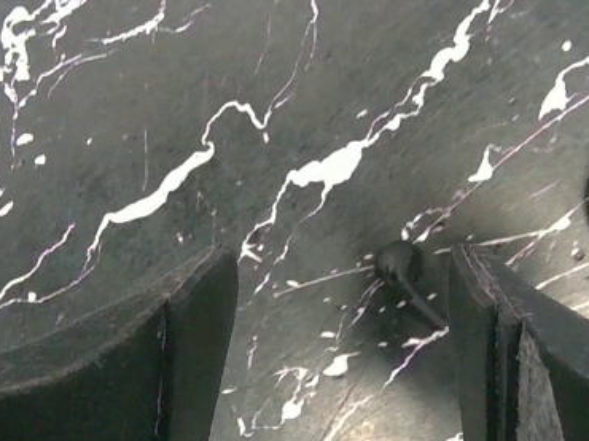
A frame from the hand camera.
- camera-to-spot at column 258, row 183 distance: 0.23 m
- sensor-to-spot at column 573, row 193 distance: 0.20 m
- d(the spot at column 280, row 145, the spot at column 328, row 290): 0.05 m
- lens-to-spot at column 158, row 290 distance: 0.11 m
- the spot at column 183, row 360 z distance from camera: 0.11 m
- range the spot at column 158, row 290 to the spot at column 129, row 287: 0.14 m
